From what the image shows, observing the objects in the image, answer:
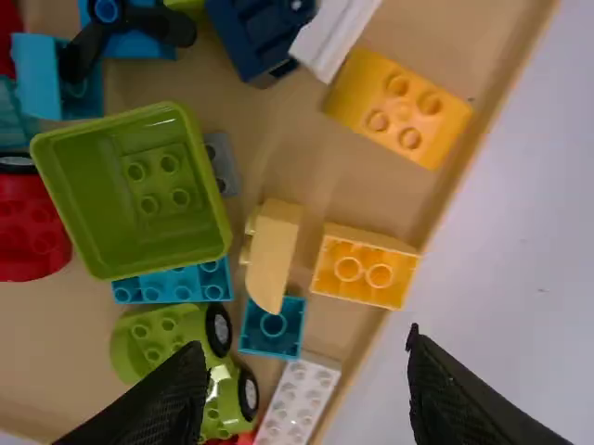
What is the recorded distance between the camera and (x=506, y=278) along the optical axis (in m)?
0.203

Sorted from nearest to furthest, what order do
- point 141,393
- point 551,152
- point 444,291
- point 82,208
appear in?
point 141,393 → point 82,208 → point 551,152 → point 444,291

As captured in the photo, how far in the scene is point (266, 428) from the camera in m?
0.229

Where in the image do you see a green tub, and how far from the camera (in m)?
[134, 195], 0.166 m

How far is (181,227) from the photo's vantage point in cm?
17.0

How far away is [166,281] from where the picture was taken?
18.5cm

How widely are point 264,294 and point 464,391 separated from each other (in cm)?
11.8

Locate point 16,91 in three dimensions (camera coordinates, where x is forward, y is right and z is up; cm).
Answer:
(16.6, -13.3, 6.2)

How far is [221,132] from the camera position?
174mm

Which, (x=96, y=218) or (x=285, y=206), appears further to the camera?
(x=285, y=206)

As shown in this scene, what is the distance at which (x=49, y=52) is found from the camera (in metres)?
0.143

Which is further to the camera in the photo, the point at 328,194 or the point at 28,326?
the point at 28,326

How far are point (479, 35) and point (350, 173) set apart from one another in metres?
0.084

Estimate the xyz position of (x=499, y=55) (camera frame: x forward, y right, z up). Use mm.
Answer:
(163, 88, 78)

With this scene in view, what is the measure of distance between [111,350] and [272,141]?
0.141 meters

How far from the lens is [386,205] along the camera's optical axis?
188mm

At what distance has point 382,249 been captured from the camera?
0.172 metres

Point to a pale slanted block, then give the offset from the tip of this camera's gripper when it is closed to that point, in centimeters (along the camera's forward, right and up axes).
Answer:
(273, 255), offset (7.1, -1.5, 2.1)

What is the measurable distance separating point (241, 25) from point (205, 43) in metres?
0.042
